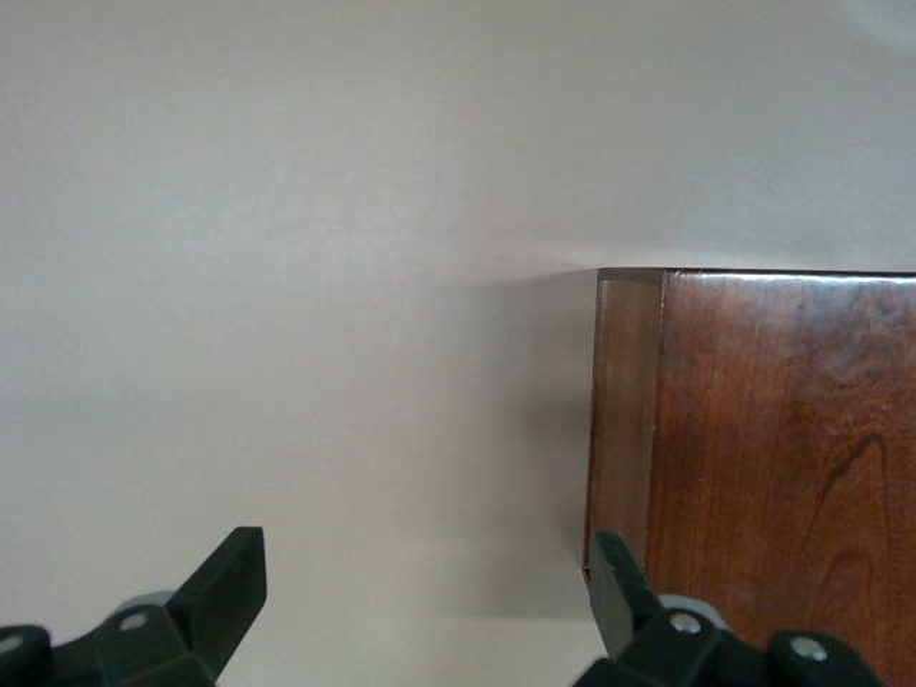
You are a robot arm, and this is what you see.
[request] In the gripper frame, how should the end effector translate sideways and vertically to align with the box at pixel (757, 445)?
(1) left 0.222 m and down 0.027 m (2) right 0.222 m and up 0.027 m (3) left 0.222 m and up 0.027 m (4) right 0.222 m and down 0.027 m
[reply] (4) right 0.222 m and down 0.027 m
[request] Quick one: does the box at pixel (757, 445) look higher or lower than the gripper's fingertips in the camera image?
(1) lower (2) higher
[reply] (2) higher
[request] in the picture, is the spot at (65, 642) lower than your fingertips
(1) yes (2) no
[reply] (1) yes
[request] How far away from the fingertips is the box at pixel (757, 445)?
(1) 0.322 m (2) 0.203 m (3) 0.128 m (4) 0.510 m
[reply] (1) 0.322 m
